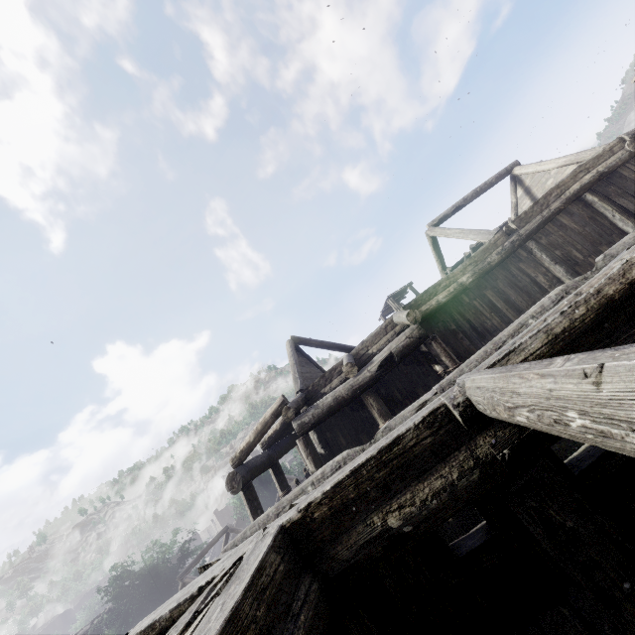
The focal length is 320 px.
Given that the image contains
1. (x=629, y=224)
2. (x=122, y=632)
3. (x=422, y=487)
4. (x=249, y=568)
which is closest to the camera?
(x=249, y=568)

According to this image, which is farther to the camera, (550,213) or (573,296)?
(550,213)

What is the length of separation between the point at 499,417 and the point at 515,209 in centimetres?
1821

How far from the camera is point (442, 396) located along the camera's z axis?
3098mm

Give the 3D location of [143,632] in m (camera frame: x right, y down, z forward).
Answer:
(-1.72, 3.12, 3.14)

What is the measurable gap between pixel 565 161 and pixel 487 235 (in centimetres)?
472

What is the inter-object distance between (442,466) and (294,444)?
1192 centimetres

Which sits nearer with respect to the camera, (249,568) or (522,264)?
(249,568)

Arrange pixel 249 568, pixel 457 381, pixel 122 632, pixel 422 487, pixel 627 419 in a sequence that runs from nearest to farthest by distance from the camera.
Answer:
pixel 627 419 < pixel 249 568 < pixel 422 487 < pixel 457 381 < pixel 122 632

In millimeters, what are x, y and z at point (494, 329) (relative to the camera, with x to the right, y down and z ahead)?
(5709, 400, 10234)

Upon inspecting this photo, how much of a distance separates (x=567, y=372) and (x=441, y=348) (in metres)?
7.28

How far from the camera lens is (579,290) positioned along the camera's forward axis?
3.06 m

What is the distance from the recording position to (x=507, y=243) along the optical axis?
10.6 m

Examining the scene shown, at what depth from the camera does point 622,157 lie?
10227mm

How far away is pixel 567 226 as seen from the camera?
10.3 meters

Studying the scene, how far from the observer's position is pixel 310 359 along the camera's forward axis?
58.9 feet

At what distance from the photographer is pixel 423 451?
9.79 ft

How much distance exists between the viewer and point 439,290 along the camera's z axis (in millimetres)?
10938

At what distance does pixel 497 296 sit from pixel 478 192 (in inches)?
309

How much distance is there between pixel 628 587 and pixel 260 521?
4497mm

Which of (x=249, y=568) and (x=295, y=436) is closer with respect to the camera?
(x=249, y=568)

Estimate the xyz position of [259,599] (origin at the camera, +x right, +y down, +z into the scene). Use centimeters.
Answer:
(-40, 194, 218)

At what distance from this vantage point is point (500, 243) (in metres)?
10.8
